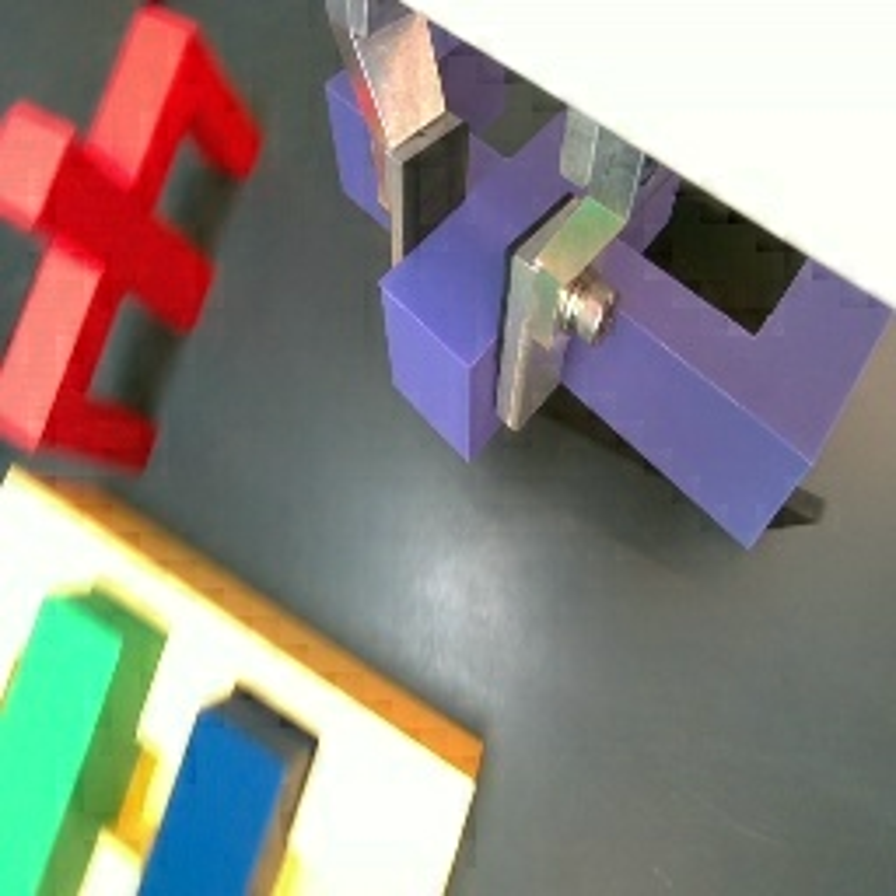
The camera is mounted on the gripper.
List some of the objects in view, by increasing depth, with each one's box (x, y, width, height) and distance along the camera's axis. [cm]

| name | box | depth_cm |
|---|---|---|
| blue block | [140, 693, 175, 203] | 18.8 |
| green block | [0, 595, 164, 301] | 20.0 |
| red block | [0, 7, 259, 462] | 22.3 |

